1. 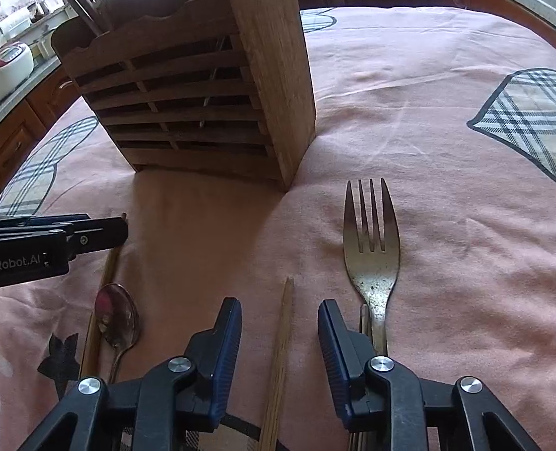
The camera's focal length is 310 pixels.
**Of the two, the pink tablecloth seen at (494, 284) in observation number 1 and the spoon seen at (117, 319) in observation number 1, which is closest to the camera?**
the pink tablecloth

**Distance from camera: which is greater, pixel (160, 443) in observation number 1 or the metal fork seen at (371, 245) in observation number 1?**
the metal fork seen at (371, 245) in observation number 1

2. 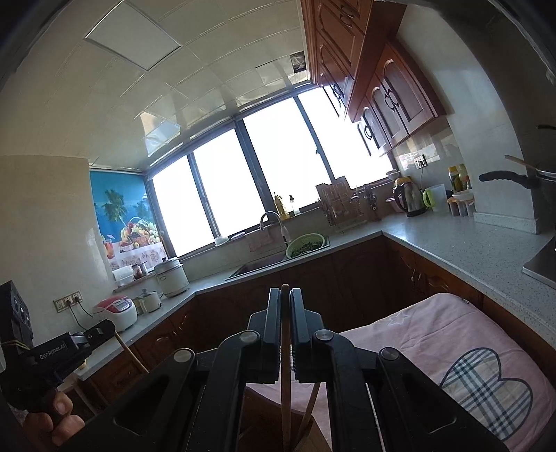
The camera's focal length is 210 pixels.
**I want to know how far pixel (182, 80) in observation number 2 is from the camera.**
111.8 cm

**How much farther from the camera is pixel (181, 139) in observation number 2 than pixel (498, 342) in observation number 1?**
194.1 cm

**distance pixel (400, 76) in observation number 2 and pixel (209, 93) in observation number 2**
146.9 cm

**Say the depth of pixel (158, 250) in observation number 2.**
217.3 cm

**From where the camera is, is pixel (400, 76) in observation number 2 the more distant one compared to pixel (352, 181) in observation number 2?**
no

